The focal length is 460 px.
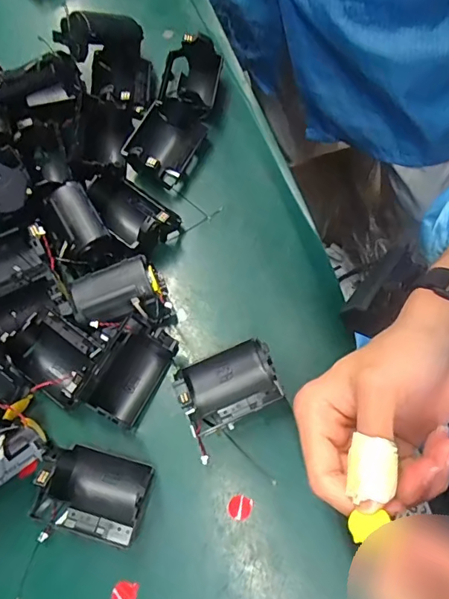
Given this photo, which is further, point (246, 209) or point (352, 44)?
point (352, 44)

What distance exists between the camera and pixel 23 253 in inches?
15.69

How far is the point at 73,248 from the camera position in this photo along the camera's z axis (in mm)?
367

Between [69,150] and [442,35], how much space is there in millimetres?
406

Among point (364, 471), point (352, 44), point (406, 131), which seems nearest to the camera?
point (364, 471)

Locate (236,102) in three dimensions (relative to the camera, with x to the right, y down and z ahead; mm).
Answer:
(12, -195, 459)

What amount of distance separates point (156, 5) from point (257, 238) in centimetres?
31.1

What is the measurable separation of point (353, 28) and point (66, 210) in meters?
0.38

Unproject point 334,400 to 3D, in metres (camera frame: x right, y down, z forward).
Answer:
(0.063, 0.058, 0.266)

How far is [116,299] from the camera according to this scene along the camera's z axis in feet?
1.15

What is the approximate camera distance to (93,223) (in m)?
0.37

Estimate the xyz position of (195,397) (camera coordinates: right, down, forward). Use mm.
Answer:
(-22, 74, 351)

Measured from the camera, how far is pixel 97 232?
36.7 cm

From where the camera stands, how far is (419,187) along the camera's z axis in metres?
0.65

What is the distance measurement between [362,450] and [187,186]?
28.6 cm

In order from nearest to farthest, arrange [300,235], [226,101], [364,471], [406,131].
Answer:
[364,471] → [300,235] → [226,101] → [406,131]

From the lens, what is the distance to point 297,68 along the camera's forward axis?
60.4 centimetres

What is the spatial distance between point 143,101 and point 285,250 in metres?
0.21

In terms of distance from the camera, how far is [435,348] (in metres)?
0.26

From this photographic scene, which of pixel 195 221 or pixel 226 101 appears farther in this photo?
pixel 226 101

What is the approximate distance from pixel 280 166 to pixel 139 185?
0.13 metres

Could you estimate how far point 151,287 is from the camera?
1.153 ft

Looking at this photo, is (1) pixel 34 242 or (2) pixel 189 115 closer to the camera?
(1) pixel 34 242
